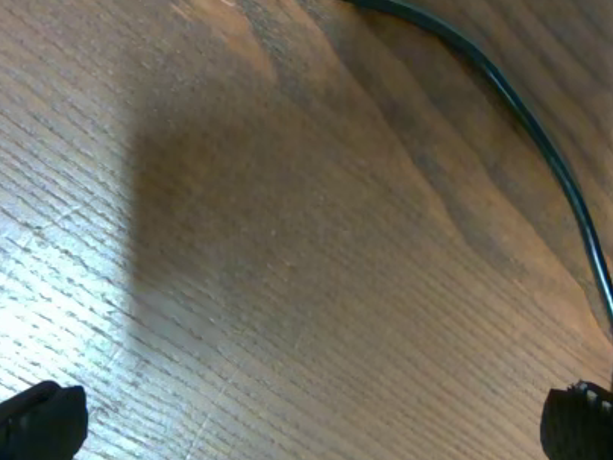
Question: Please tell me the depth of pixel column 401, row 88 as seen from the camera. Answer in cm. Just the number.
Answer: 15.2

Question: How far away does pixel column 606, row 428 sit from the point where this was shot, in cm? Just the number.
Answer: 7.9

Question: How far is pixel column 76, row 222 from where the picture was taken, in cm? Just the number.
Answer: 14.1

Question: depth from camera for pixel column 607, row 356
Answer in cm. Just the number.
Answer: 18.3

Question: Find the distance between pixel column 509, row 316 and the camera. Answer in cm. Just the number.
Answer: 17.2

